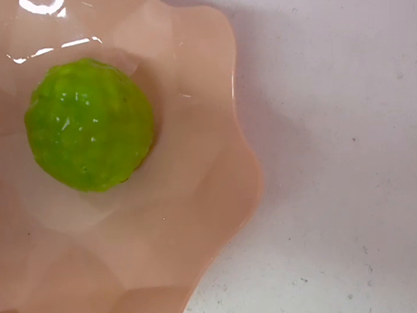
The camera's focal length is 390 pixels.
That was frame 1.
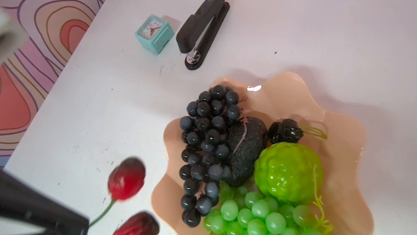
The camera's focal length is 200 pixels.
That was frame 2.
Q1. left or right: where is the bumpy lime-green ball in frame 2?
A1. right

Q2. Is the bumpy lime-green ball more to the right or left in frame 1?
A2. left

